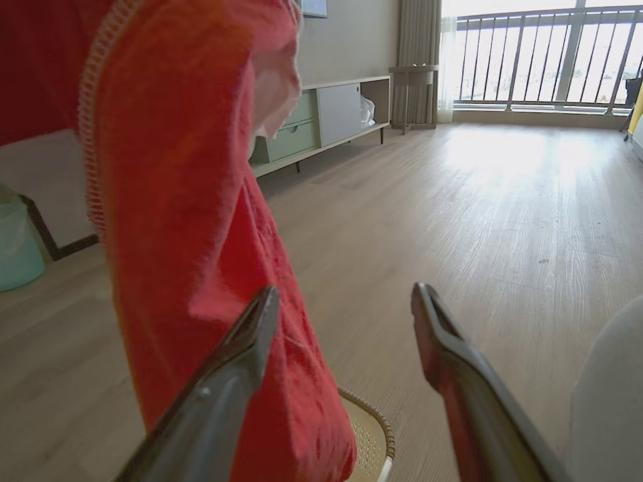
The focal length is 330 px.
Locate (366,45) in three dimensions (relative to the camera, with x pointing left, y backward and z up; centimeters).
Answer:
(-36.4, -266.9, 158.8)

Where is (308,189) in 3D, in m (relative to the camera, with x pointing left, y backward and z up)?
(0.069, -1.829, 0.282)

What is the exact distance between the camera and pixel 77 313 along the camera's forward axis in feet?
3.406

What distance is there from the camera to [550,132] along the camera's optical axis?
2.569m

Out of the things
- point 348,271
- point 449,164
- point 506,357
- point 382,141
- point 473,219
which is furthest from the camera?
point 382,141

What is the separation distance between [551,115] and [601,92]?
0.423 metres

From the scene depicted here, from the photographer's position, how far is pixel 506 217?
4.316ft

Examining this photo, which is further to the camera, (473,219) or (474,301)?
(473,219)

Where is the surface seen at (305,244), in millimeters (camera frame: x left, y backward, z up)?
(58, -1271, -16)

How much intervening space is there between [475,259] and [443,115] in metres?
2.557

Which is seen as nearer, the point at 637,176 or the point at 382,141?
the point at 637,176

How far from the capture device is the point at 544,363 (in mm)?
690

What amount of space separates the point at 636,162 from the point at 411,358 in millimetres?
2065

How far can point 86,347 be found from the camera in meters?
0.899

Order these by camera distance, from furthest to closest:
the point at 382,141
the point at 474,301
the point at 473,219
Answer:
the point at 382,141, the point at 473,219, the point at 474,301

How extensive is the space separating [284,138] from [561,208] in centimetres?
131.0

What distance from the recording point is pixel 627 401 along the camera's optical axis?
1.050 ft

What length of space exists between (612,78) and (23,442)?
3.964 metres

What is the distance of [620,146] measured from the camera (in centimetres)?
208.1

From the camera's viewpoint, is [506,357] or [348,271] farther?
[348,271]

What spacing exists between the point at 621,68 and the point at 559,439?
332.8 cm

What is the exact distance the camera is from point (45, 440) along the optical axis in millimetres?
662

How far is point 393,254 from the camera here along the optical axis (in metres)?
1.145
